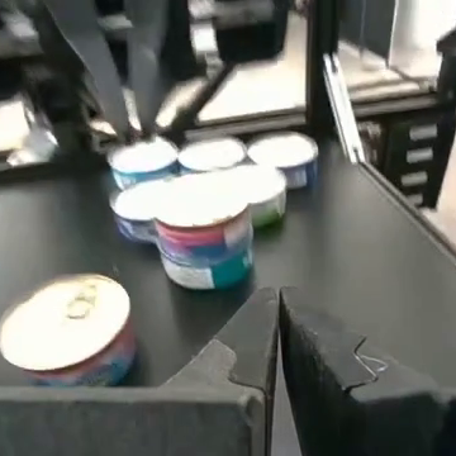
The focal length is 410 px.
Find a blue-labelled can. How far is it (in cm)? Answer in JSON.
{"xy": [142, 162], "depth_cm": 50.1}
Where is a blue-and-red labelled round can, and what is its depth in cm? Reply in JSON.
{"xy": [66, 337], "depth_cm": 27.2}
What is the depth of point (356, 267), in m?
0.371
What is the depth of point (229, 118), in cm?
63.5
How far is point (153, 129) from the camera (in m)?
0.181
